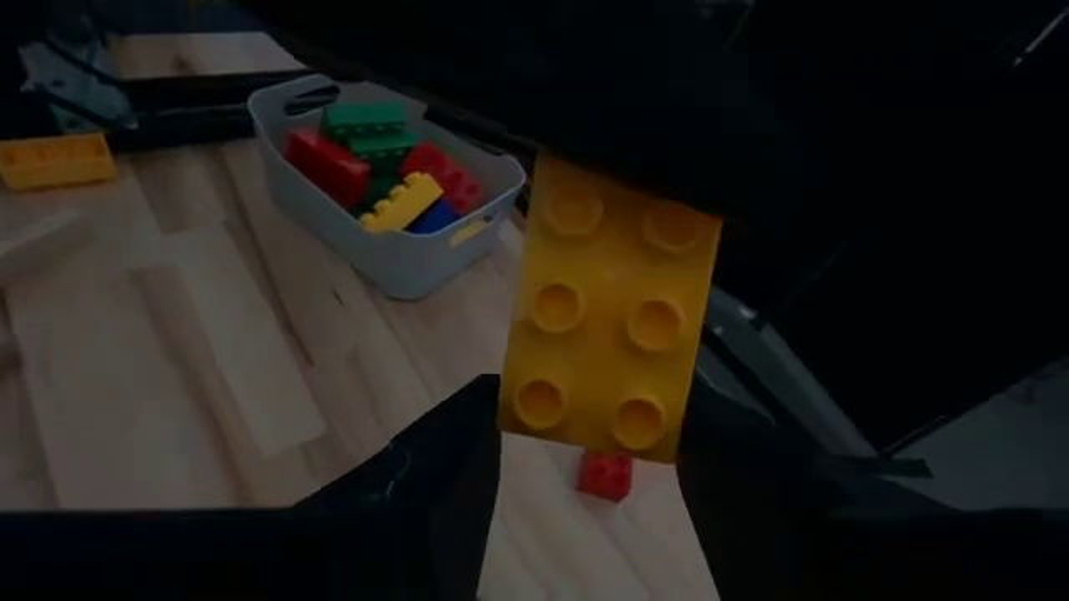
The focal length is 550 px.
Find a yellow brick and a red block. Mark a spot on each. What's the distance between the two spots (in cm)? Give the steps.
Yellow brick: pixel (618, 244), depth ≈ 9.0 cm
Red block: pixel (321, 159), depth ≈ 43.0 cm
Difference in the image plane ≈ 21.3 cm
Depth difference = 43.0 − 9.0 = 34.0 cm
Straight-line distance = √(difference in the image plane² + depth difference²) = √(21.3² + 34.0²) = 40.1 cm
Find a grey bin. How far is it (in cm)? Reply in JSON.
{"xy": [406, 261], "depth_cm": 39.5}
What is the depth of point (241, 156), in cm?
48.4
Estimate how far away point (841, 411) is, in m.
1.639
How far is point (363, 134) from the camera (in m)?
0.447
